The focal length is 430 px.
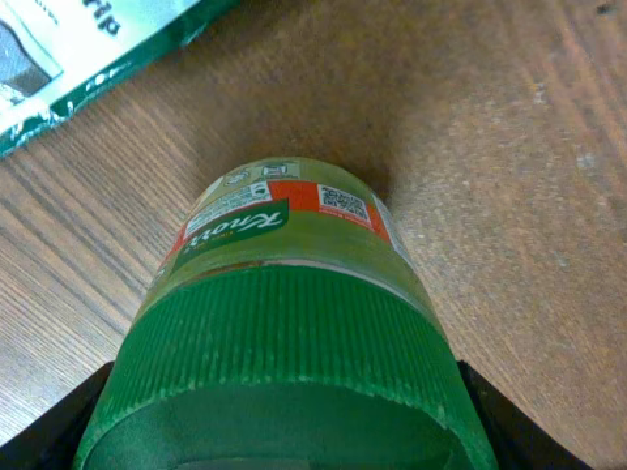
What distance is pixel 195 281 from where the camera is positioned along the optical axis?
0.236ft

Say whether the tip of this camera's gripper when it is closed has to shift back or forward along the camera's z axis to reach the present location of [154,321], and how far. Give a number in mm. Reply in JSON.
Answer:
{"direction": "back", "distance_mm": 26}

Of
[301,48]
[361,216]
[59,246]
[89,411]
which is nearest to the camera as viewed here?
[89,411]

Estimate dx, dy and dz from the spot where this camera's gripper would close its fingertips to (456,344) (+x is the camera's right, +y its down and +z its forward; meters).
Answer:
(0.064, 0.009, 0.078)

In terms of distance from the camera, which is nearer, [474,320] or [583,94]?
[583,94]

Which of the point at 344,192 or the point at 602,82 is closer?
the point at 344,192

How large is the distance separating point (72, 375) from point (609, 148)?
21.5 cm

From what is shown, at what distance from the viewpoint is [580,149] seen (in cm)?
14.0

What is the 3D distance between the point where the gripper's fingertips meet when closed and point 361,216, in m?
0.043

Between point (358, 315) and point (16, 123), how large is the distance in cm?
11.5

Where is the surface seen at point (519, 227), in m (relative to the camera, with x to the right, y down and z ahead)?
(0.070, -0.002, 0.152)

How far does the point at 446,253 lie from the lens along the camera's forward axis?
0.506 feet

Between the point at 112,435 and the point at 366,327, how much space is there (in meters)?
0.041

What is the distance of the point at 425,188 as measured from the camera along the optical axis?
14.3cm

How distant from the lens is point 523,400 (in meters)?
0.188

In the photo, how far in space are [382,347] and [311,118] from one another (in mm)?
86

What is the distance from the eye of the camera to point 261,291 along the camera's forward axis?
2.58 inches

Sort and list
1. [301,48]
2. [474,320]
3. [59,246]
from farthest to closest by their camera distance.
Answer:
[474,320], [59,246], [301,48]

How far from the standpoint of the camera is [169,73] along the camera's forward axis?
0.121m

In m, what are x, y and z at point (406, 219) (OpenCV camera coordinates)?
(0.031, -0.005, 0.148)

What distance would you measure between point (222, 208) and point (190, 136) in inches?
1.82

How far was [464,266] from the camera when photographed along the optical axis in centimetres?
15.7

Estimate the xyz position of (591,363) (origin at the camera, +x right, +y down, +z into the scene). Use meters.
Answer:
(0.113, 0.052, 0.181)

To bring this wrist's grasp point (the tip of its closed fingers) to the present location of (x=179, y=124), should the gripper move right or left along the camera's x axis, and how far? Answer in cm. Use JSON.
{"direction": "left", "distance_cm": 3.3}

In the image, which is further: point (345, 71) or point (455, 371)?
point (345, 71)

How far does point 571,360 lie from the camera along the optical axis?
180 millimetres

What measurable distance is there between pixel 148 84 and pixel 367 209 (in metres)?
0.075
